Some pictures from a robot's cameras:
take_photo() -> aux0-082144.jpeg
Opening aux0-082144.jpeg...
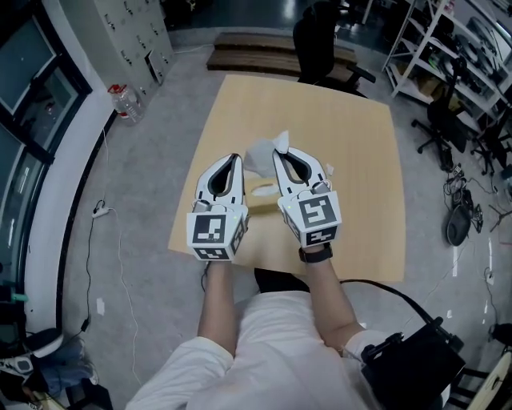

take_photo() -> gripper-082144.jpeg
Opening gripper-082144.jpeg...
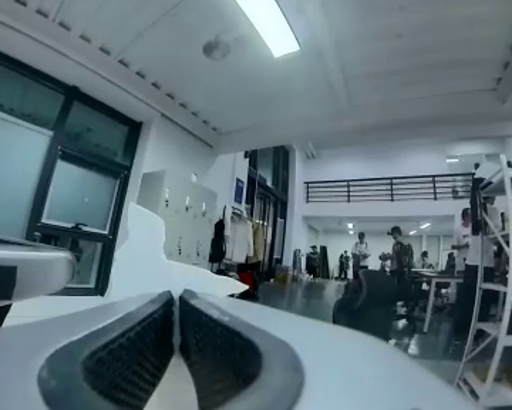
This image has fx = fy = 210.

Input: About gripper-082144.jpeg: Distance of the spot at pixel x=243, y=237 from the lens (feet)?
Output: Close to 11.2 feet.
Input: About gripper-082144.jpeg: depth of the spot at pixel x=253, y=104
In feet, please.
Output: About 8.1 feet from the camera.
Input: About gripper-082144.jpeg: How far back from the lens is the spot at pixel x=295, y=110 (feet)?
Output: Around 8.4 feet.
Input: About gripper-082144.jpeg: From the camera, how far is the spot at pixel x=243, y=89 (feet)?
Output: The spot at pixel x=243, y=89 sits about 7.1 feet away.
